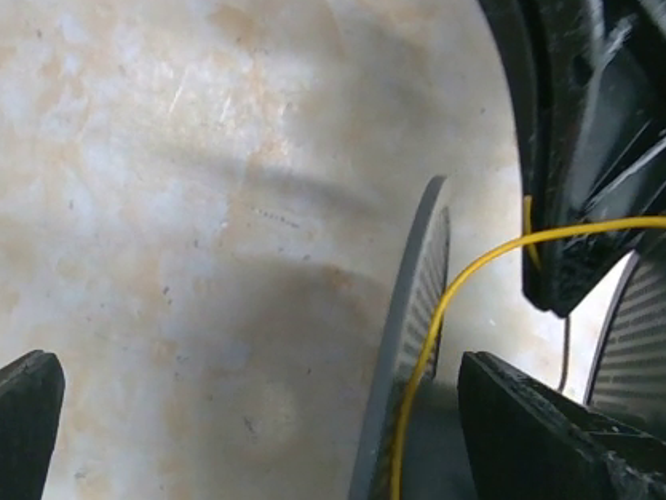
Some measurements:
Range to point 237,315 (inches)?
11.0in
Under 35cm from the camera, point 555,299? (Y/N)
Y
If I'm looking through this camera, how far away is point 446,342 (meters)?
0.314m
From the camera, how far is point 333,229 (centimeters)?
29.8cm
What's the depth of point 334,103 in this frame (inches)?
11.8in
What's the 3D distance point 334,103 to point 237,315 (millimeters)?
100mm
